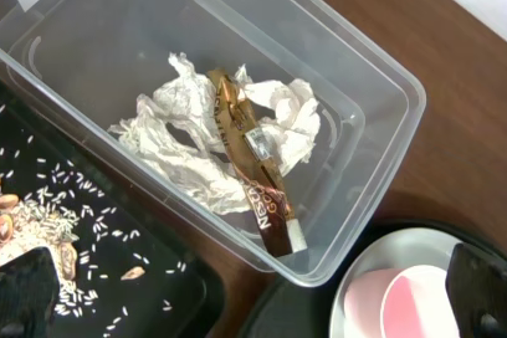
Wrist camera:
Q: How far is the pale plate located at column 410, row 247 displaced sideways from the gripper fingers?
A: 14.9 centimeters to the right
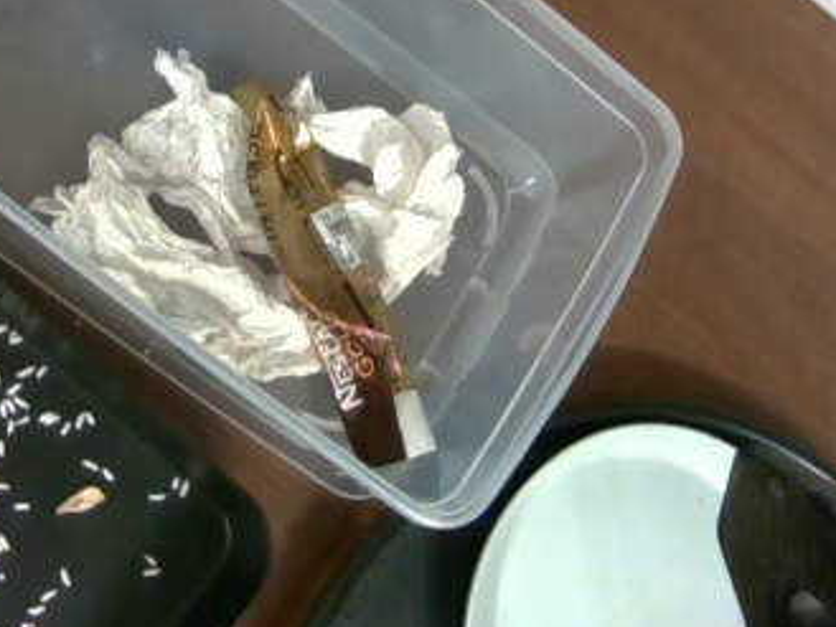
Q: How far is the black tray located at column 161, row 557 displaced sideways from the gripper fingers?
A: 6.7 centimeters to the left
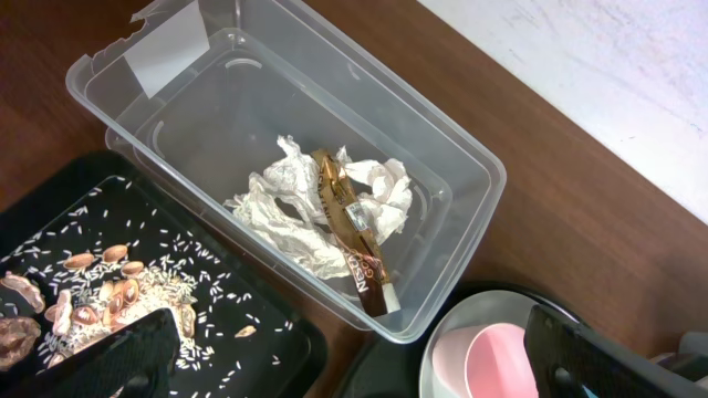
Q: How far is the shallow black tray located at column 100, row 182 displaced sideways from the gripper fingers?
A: 23.4 centimeters to the left
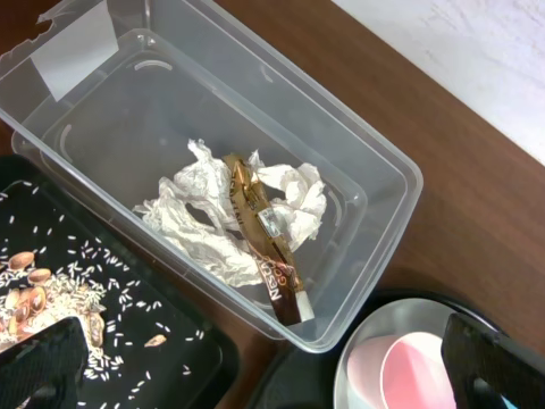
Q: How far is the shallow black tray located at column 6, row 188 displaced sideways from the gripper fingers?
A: 23.4 centimeters to the left
